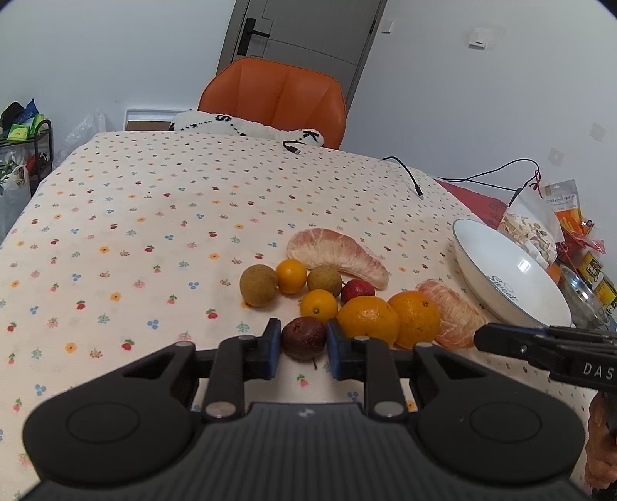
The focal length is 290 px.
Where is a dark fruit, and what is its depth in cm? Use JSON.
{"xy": [303, 340], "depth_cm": 14.7}
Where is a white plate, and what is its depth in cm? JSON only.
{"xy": [511, 284], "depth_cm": 31.2}
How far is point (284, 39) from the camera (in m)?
1.271
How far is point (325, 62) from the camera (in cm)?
144.3
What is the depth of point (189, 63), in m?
1.196
